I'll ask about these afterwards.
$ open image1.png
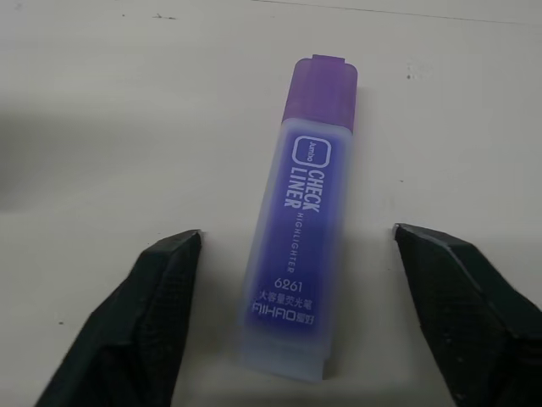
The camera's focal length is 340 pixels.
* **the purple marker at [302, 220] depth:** 9.1 centimetres.
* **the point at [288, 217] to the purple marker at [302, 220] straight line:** 0.4 centimetres.
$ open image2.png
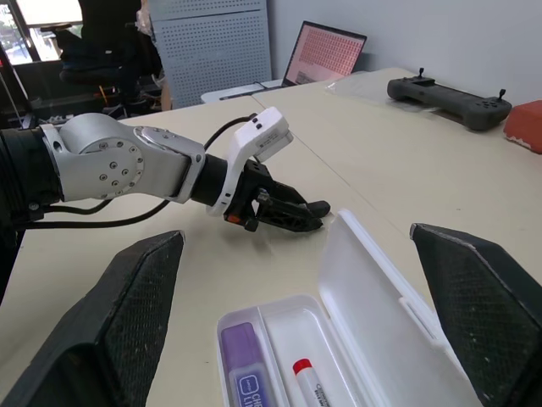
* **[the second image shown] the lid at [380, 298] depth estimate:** 19.8 centimetres.
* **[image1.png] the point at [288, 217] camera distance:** 9.2 centimetres.
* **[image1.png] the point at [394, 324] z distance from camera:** 9.4 centimetres.
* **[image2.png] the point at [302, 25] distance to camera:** 116.1 centimetres.
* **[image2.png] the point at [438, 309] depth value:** 8.9 centimetres.
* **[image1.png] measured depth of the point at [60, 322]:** 9.1 centimetres.
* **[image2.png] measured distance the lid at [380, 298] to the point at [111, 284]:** 16.8 centimetres.
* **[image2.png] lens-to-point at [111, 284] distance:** 6.9 centimetres.
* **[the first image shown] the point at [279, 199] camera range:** 9.5 centimetres.
